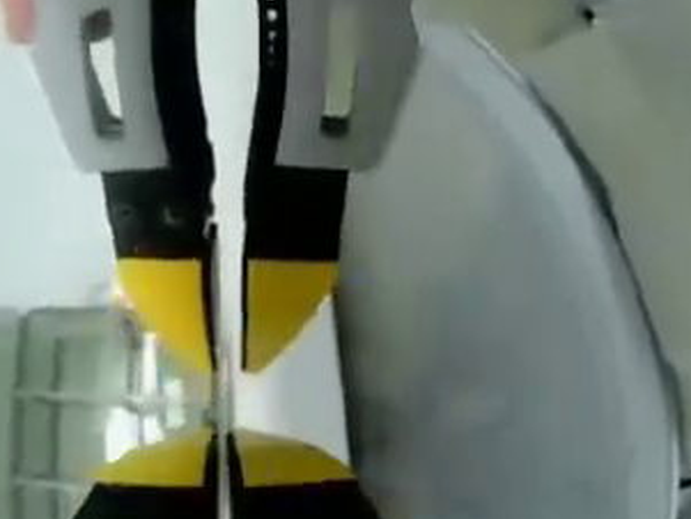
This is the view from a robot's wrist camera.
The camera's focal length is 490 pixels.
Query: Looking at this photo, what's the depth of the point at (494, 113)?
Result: 0.254 metres.
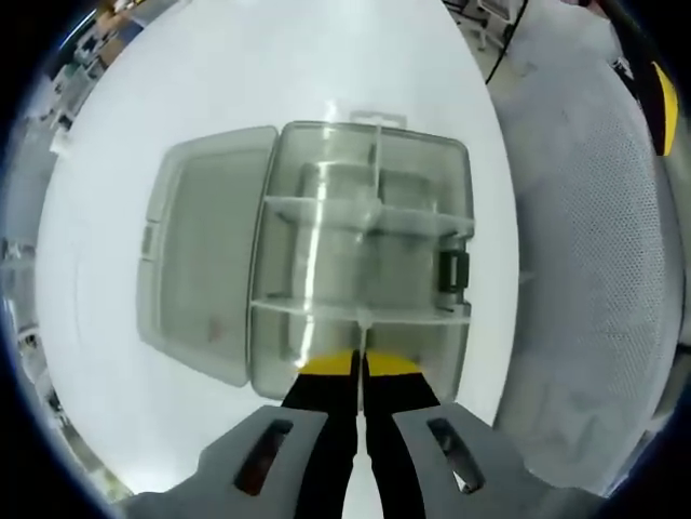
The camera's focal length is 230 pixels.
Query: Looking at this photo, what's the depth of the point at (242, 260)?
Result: 0.136 metres.
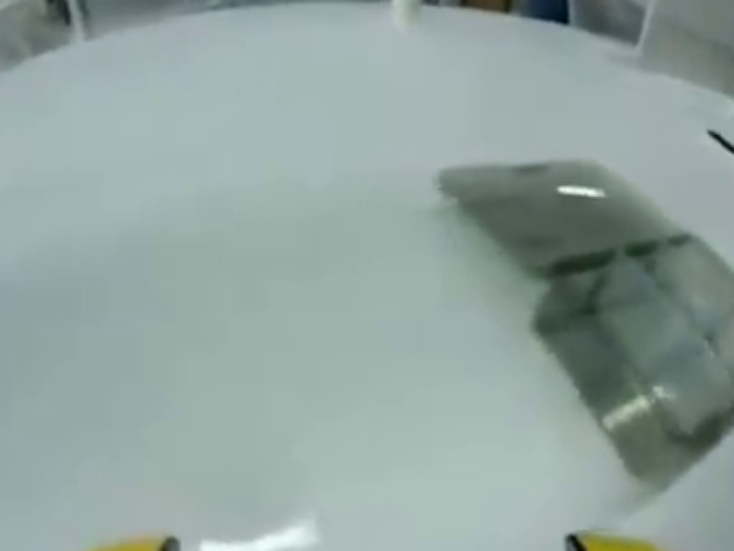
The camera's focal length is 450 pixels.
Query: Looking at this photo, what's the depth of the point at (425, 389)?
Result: 0.219 metres.
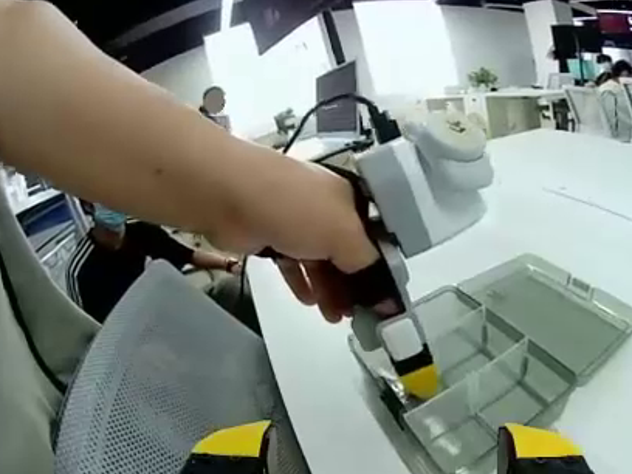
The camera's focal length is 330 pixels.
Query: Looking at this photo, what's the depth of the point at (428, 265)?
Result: 0.421 metres.
